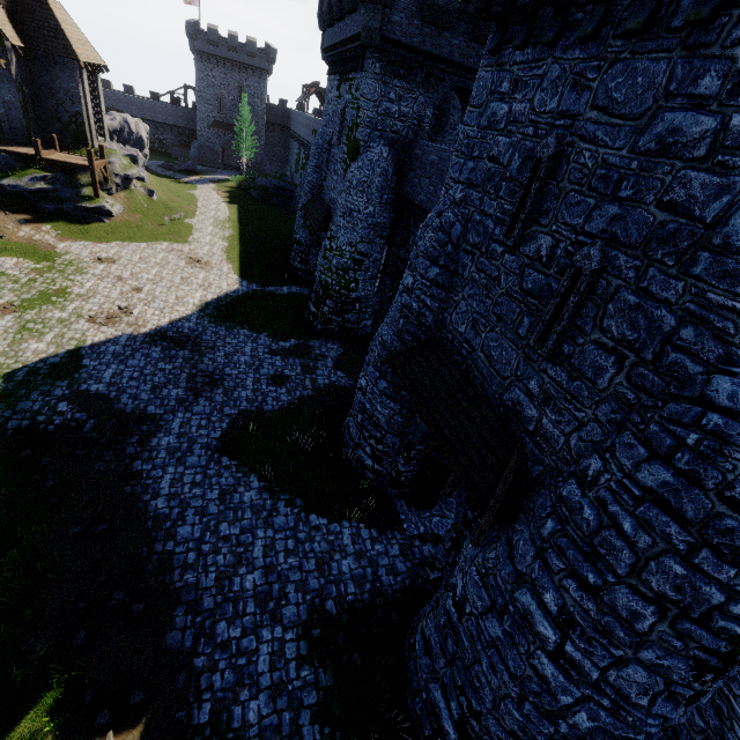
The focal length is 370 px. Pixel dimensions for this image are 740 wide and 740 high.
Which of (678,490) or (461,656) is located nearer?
(678,490)

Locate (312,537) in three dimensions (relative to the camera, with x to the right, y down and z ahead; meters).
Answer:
(-1.83, 5.33, 11.80)

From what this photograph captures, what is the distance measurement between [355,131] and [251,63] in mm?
50409

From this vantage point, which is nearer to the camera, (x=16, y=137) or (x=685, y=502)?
(x=685, y=502)

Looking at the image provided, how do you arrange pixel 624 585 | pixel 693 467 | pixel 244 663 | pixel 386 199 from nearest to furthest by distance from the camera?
1. pixel 693 467
2. pixel 624 585
3. pixel 244 663
4. pixel 386 199

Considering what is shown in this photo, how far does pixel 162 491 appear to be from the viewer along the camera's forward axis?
38.7 ft

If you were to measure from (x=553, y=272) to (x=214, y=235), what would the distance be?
31.9 metres

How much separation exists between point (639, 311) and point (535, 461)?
3.35m

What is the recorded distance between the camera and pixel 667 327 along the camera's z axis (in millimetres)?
5184

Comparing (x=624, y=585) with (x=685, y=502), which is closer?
(x=685, y=502)

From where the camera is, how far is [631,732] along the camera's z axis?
5406 millimetres

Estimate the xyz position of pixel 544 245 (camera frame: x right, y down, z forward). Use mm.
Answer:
(3415, -2439, 7262)

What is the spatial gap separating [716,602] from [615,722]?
105 inches

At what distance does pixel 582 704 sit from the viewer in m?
5.66

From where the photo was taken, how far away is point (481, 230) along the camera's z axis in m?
9.09

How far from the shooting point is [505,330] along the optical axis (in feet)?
27.0

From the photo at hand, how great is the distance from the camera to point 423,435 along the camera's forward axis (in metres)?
11.5

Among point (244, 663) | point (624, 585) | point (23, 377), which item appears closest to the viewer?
point (624, 585)

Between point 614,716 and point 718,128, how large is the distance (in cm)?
828

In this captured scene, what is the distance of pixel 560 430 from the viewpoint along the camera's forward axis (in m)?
6.84

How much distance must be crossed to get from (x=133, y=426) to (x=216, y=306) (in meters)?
10.3

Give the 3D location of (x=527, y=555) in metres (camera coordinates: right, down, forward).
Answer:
(2.80, 3.29, 6.57)

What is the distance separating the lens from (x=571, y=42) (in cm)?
673
